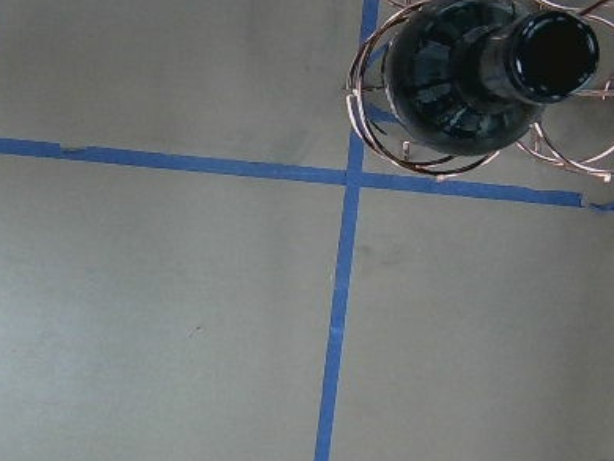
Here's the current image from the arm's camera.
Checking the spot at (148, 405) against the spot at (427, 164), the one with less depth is the spot at (427, 164).
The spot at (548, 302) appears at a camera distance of 49.3 centimetres.
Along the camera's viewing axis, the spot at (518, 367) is 50.0 centimetres out.
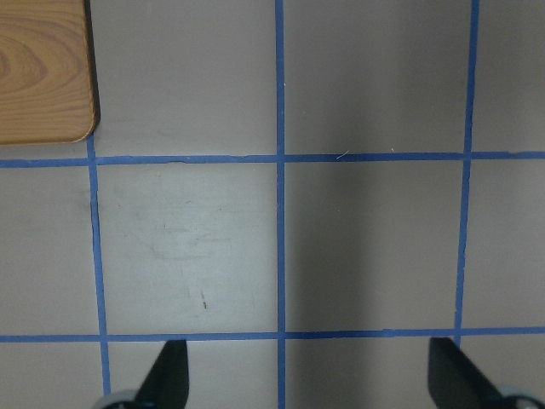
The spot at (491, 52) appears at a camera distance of 49.3 centimetres.
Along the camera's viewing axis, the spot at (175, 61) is 48.9 centimetres out.
